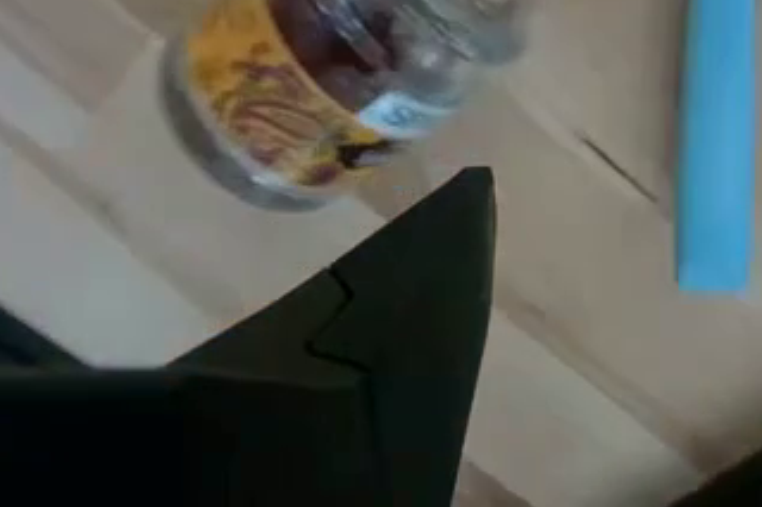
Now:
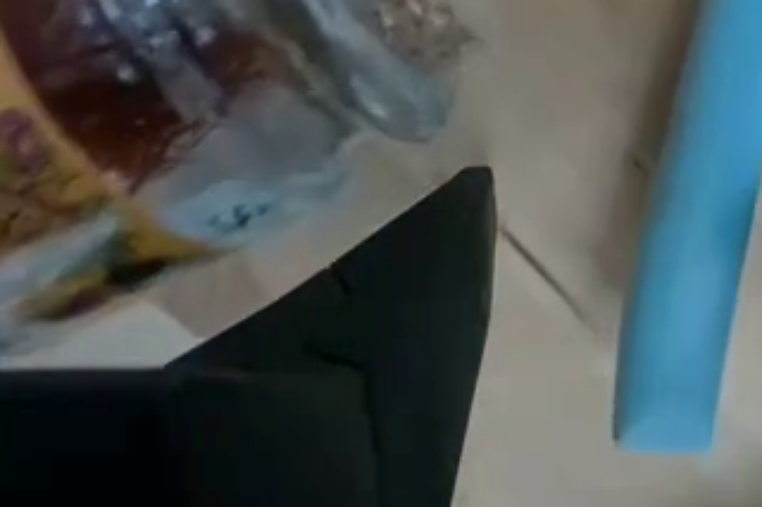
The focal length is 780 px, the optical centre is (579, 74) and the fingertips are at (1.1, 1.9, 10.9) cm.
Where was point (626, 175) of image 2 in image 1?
[664, 95]
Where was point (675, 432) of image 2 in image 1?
[719, 275]
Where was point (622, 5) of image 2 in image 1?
out of view
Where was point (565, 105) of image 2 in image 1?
[614, 51]
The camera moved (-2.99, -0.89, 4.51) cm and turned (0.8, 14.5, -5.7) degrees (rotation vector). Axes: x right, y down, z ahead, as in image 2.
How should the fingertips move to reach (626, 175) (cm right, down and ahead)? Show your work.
In image 1: (664, 95)
Lens distortion: small
With the camera's turn undone = (664, 95) rotated by (-0.8, -14.5, 5.7) degrees = (463, 105)
Shift in x = 463 - 626 = -163 px
Pixels from centre = 463 - 579 = -116 px
Depth = (focal length × move right - pixels from centre × move ahead) / shift = (780 × (-2.99) - (-116) × 4.51) / (-163) = (-2332.2 - (-523.16)) / (-163) = -1809.04 / (-163) = 11.1 cm
Right of the camera = (x - centre x) × depth / focal length = (626 - 579) × 11.1 / 780 = 0.7 cm
Down from the camera = (y - centre y) × depth / focal length = (175 - 74) × 11.1 / 780 = 1.4 cm
From the fingertips = (right, down, depth) - fingertips = (0.7, 1.4, 11.1) - (1.1, 1.9, 10.9) = (-0.4, -0.5, 0.2) cm
Would closing now pinch that exact spot? yes
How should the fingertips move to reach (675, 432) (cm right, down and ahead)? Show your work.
In image 1: (719, 275)
Lens distortion: small
With the camera's turn undone = (719, 275) rotated by (-0.8, -14.5, 5.7) degrees = (499, 288)
Shift in x = 499 - 675 = -176 px
Pixels from centre = 499 - 579 = -80 px
Depth = (focal length × move right - pixels from centre × move ahead) / shift = (780 × (-2.99) - (-80) × 4.51) / (-176) = (-2332.2 - (-360.8)) / (-176) = -1971.4 / (-176) = 11.2 cm
Right of the camera = (x - centre x) × depth / focal length = (675 - 579) × 11.2 / 780 = 1.4 cm
Down from the camera = (y - centre y) × depth / focal length = (432 - 74) × 11.2 / 780 = 5.1 cm
From the fingertips = (right, down, depth) - fingertips = (1.4, 5.1, 11.2) - (1.1, 1.9, 10.9) = (0.3, 3.2, 0.3) cm
Would closing now pinch that exact spot? no
